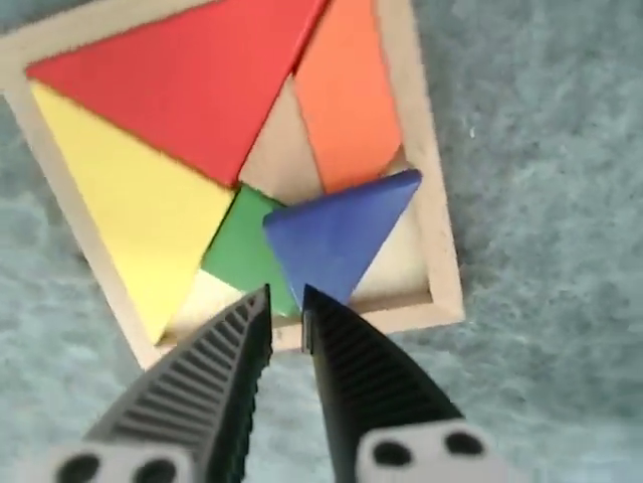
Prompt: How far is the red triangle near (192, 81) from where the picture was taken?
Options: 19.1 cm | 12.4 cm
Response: 12.4 cm

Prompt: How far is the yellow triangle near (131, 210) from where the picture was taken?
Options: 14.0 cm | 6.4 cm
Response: 14.0 cm

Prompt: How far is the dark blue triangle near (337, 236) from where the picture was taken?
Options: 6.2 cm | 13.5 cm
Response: 13.5 cm

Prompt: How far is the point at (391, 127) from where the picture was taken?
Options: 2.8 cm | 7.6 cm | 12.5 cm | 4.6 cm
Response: 12.5 cm

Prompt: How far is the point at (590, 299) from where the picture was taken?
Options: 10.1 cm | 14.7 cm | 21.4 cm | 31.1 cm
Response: 14.7 cm

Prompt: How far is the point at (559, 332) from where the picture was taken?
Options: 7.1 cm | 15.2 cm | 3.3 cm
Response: 15.2 cm

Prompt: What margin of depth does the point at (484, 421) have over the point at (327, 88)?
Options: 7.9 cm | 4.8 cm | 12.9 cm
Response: 4.8 cm

